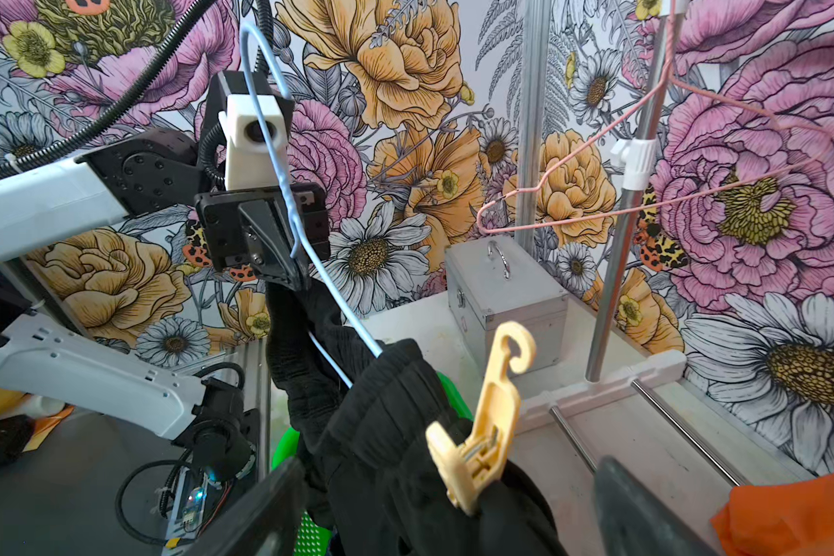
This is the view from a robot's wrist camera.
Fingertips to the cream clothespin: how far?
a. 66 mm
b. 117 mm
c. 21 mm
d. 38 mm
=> c
